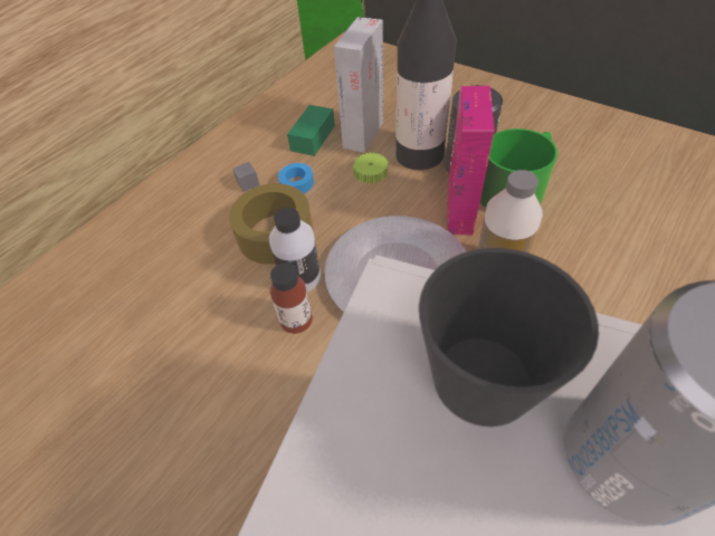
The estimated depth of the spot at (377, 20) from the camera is 716 mm.
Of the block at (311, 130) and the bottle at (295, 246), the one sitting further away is the block.
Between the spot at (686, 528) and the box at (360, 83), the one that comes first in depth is the spot at (686, 528).
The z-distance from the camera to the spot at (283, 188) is 699 mm.
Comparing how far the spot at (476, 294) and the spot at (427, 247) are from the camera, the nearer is the spot at (476, 294).
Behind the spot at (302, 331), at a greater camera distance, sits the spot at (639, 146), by 175 mm.
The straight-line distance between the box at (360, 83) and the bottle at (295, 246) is 286 mm.
